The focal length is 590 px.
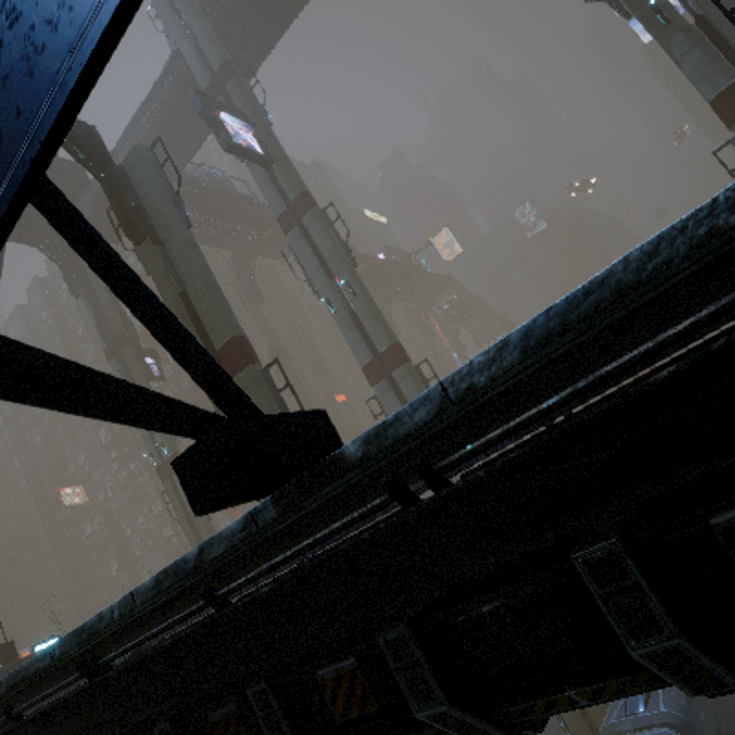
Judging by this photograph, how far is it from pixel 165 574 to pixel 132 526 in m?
70.0

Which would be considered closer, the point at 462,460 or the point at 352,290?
the point at 462,460

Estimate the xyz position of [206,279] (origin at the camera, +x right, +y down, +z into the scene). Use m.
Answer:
(-5.23, -2.73, 18.47)

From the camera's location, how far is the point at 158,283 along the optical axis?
1948 cm

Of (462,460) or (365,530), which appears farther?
(365,530)

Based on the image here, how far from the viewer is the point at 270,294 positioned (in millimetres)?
70399

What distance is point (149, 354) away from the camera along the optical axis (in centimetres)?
3985

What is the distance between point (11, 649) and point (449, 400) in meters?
26.5

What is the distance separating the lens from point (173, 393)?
60.0 m

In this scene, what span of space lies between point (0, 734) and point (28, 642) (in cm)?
8094

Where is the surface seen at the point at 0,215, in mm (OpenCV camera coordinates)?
(-1035, -424, 1569)

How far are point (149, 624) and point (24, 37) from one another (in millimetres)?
6954

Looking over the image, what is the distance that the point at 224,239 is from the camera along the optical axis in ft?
171

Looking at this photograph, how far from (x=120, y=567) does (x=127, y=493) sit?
8894 millimetres

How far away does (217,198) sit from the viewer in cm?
4759

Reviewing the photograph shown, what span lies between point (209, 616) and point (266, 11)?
38734mm

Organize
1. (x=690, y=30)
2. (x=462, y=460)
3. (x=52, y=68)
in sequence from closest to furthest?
(x=52, y=68) → (x=462, y=460) → (x=690, y=30)

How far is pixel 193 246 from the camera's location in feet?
62.1

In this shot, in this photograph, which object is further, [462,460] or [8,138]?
[462,460]

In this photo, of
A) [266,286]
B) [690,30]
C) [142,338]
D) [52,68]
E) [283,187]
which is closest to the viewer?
[52,68]

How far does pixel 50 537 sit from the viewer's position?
71363 mm

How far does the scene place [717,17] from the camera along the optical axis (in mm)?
21304

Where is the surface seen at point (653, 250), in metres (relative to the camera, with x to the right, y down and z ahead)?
(0.91, -0.36, 2.10)
